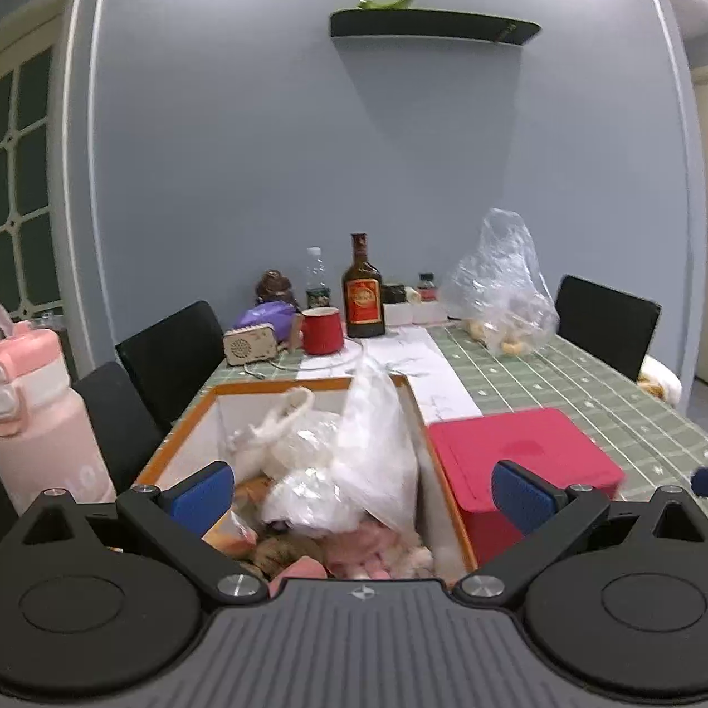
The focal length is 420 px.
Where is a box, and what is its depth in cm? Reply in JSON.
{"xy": [228, 407], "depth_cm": 43.8}
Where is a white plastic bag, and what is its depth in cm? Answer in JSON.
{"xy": [494, 289], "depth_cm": 78.1}
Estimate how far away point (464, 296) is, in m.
0.80
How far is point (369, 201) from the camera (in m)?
1.05
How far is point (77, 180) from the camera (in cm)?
95.6
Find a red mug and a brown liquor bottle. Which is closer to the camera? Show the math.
Red mug: pixel (321, 324), depth ≈ 85.8 cm
Brown liquor bottle: pixel (361, 281), depth ≈ 94.7 cm
Compare the depths: 85.8 < 94.7
Answer: red mug
